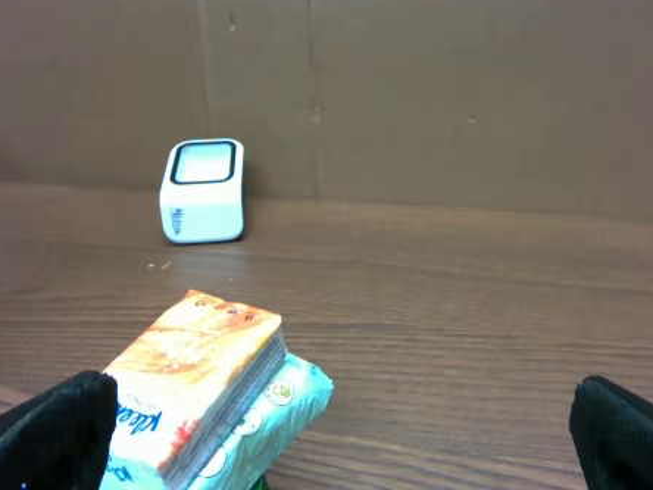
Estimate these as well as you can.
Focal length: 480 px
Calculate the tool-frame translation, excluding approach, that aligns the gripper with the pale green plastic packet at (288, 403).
2.4 centimetres left; 7.8 centimetres down
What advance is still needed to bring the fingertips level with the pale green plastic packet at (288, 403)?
about 7.6 centimetres
